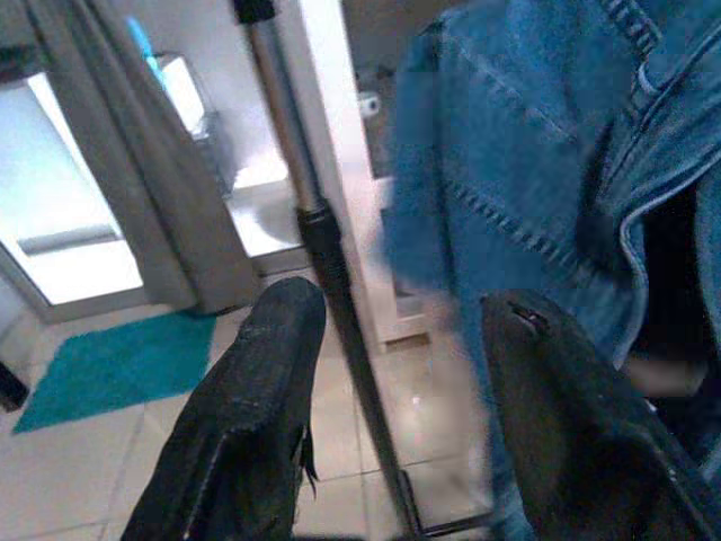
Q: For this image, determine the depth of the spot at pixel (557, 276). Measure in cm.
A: 26.8 centimetres
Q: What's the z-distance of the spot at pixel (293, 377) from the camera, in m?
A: 0.067 metres
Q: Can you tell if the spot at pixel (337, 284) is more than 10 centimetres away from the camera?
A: Yes
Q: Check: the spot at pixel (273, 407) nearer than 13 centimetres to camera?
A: Yes
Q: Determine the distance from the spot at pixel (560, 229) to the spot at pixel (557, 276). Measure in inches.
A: 1.1 inches
